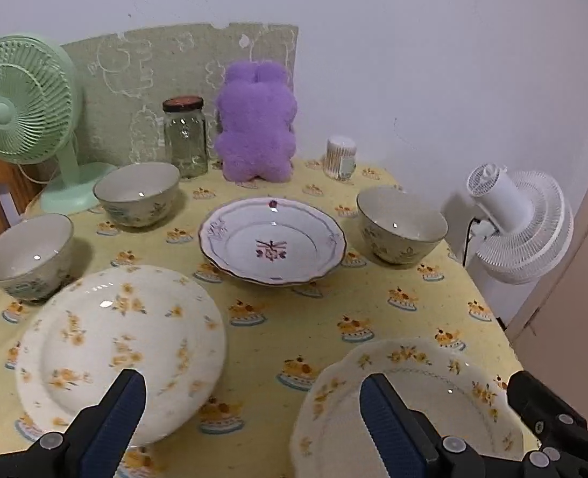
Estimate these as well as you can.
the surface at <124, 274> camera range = 0.317 m
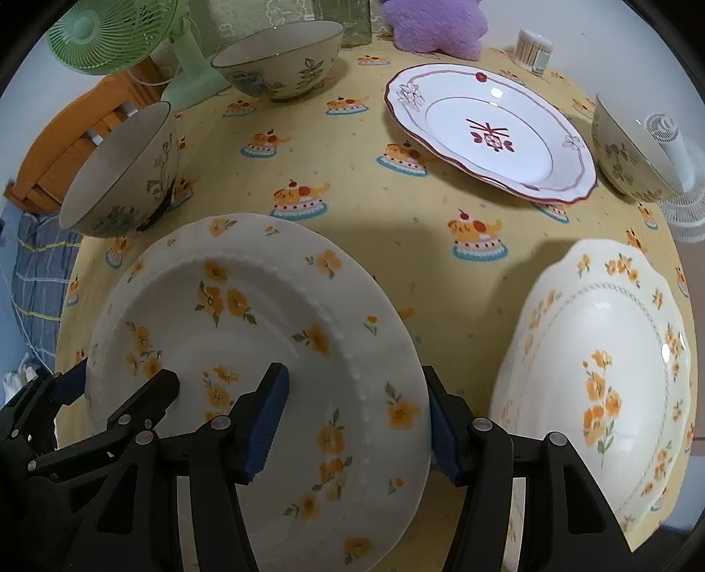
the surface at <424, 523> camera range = 0.105 m
